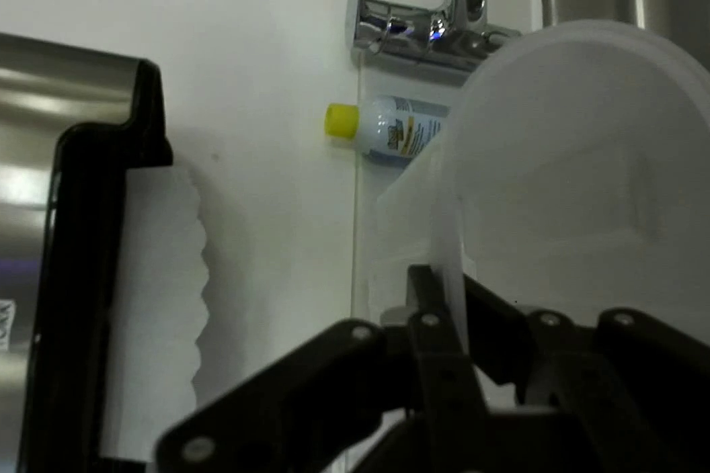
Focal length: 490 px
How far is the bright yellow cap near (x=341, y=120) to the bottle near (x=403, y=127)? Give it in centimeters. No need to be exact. The vector from the bright yellow cap near (x=341, y=120) to the bottle near (x=403, y=127) has a length of 6 cm.
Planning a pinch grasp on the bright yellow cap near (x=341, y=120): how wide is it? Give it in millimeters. From the image, the width of the bright yellow cap near (x=341, y=120) is estimated at 32 mm.
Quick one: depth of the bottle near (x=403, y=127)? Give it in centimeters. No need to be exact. The bottle near (x=403, y=127) sits 48 cm from the camera.
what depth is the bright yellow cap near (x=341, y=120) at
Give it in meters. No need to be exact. The z-distance from the camera to the bright yellow cap near (x=341, y=120) is 0.48 m.
